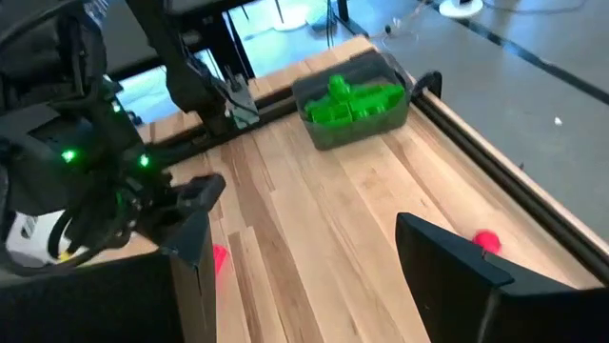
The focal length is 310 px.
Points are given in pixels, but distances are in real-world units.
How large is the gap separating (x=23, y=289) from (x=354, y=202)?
465mm

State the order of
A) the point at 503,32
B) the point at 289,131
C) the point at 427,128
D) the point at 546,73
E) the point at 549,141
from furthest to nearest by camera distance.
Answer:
the point at 503,32
the point at 546,73
the point at 549,141
the point at 289,131
the point at 427,128

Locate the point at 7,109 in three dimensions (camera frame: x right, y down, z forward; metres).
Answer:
(-0.248, -0.051, 0.251)

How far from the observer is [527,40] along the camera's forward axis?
193.8 centimetres

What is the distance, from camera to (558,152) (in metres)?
1.408

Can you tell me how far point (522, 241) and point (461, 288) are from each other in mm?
414

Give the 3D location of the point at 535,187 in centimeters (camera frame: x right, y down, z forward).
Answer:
(31.3, 2.2, 42.7)

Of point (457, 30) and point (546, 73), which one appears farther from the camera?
point (457, 30)

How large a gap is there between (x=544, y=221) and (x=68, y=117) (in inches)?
21.15

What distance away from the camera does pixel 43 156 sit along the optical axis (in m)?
0.219

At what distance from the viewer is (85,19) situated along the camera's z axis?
273 mm

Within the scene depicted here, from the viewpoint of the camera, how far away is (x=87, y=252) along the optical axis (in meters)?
0.269

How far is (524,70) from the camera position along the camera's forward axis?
1784 mm

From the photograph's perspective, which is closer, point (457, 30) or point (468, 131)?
point (468, 131)

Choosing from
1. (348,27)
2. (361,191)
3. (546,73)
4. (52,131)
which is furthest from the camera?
(348,27)

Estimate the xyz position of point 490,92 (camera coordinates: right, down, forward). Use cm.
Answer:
(101.1, -44.2, 172.7)

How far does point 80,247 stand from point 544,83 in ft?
6.976

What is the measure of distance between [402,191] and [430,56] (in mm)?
1868

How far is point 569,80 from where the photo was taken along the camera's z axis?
1.659m

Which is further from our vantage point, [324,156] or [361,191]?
[324,156]

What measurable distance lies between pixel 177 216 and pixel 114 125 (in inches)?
4.33

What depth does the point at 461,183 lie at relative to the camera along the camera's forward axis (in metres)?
0.470

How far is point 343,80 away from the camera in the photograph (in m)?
0.560
